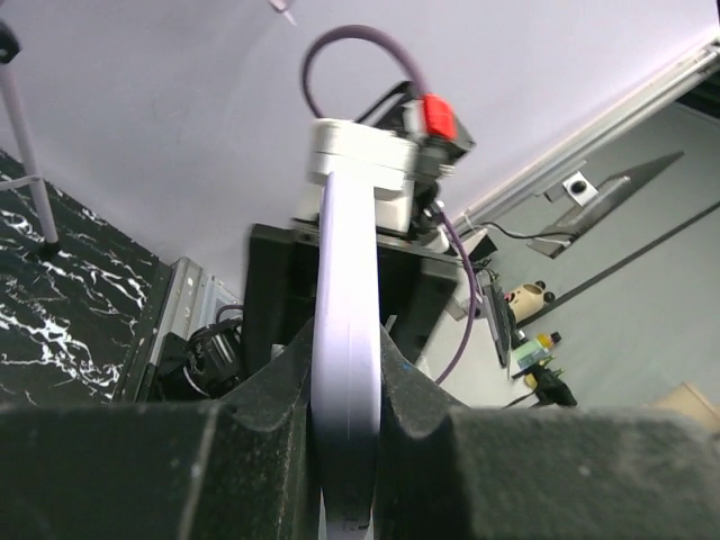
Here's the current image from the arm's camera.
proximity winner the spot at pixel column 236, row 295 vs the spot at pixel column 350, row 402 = the spot at pixel column 350, row 402
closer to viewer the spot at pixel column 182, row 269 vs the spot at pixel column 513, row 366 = the spot at pixel column 182, row 269
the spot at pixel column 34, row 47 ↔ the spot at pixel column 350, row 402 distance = 714mm
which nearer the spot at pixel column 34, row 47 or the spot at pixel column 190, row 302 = the spot at pixel column 34, row 47
